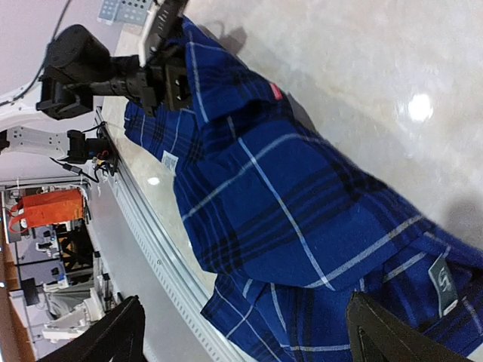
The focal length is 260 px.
find the forward offset of the shirt at (x=287, y=196) from the fingertips along the gripper's pointing direction
A. 6 inches B. 4 inches
=> B
For the next grasp on the shirt at (x=287, y=196), shift left or shift right?
A. left B. right
=> B
